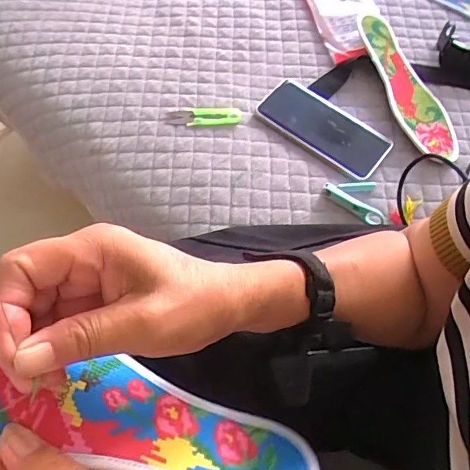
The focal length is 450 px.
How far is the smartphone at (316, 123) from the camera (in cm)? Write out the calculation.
Edges: (269, 93), (380, 164)
True size parallel to the image plane ≈ 16.5 cm
Apparent size = √((380 - 269)² + (164 - 93)²) = 132 px
Distance from the camera = focal length × true size / apparent size = 450 × 16.5 / 132 = 56.2 cm
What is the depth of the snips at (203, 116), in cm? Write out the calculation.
Edges: (164, 118), (243, 118)
True size parallel to the image plane ≈ 9.8 cm
Apparent size = 243 - 164 = 79 px
Distance from the camera = focal length × true size / apparent size = 450 × 9.8 / 79 = 55.8 cm
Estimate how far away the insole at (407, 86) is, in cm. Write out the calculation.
Edges: (358, 15), (454, 161)
True size parallel to the image plane ≈ 23.3 cm
Apparent size = √((454 - 358)² + (161 - 15)²) = 175 px
Distance from the camera = focal length × true size / apparent size = 450 × 23.3 / 175 = 59.9 cm
